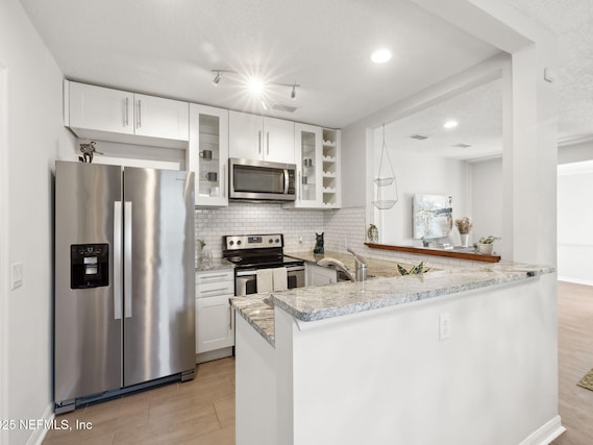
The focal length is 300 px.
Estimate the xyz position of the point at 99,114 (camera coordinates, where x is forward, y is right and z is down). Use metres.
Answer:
(2.81, -1.78, -0.99)

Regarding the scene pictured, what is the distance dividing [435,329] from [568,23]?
85.9 inches

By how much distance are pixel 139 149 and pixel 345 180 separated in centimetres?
249

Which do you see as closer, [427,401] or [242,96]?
[427,401]

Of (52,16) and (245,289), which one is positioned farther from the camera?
(245,289)

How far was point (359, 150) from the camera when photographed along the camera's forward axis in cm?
379

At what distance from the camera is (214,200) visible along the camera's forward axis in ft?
10.9

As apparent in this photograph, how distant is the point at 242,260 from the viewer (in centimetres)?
344

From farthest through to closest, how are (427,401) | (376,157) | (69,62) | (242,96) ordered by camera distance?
1. (376,157)
2. (242,96)
3. (69,62)
4. (427,401)

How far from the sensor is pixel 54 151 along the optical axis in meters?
2.41

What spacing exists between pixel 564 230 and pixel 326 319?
305 inches

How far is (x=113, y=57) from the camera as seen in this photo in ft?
7.85

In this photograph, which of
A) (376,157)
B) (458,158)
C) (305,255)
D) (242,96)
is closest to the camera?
(242,96)

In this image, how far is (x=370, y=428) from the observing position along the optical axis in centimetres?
107

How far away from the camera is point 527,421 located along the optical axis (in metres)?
1.65

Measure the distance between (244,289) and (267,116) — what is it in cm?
203

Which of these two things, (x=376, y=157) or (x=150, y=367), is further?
(x=376, y=157)

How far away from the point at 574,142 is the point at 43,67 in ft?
21.6

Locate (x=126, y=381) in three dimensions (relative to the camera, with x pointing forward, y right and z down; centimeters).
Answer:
(243, -134, 126)

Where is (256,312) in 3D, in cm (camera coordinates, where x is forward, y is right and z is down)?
(144, -19, 43)

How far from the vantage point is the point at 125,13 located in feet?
6.18

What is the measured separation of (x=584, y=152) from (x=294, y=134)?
4.57m

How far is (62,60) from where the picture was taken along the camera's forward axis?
243cm
